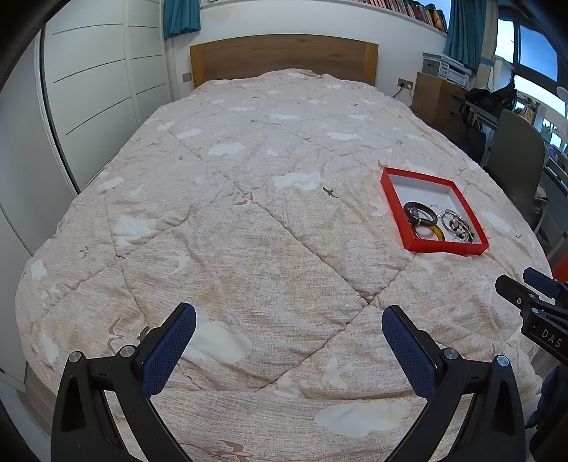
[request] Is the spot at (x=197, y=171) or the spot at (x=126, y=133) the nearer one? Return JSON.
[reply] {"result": "spot at (x=197, y=171)"}
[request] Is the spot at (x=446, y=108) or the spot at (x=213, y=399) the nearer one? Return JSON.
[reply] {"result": "spot at (x=213, y=399)"}
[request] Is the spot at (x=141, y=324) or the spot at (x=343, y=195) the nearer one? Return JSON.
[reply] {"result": "spot at (x=141, y=324)"}
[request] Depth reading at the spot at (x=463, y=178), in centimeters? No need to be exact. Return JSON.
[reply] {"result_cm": 50}
